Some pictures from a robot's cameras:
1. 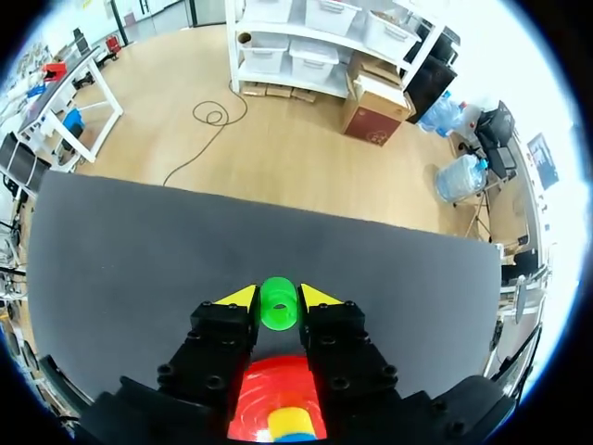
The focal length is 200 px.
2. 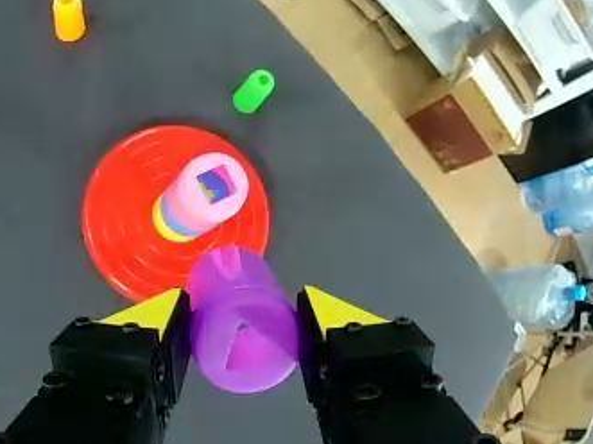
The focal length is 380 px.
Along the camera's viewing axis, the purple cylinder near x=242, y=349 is 110 mm out.
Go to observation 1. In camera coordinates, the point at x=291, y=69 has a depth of 1084 mm.
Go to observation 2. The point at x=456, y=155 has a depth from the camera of 1443 mm.
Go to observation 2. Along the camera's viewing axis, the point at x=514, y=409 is 1661 mm out.
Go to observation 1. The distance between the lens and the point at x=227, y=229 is 210 mm.
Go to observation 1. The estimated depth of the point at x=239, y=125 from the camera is 1143 mm.
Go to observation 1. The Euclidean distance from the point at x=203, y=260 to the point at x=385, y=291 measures 217 mm.
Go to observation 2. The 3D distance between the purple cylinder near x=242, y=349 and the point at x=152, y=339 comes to 32 mm.
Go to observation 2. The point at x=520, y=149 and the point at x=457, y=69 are 396 mm apart.
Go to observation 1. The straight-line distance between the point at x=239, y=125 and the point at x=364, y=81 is 820 mm.
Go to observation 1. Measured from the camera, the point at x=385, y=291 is 208 mm away.
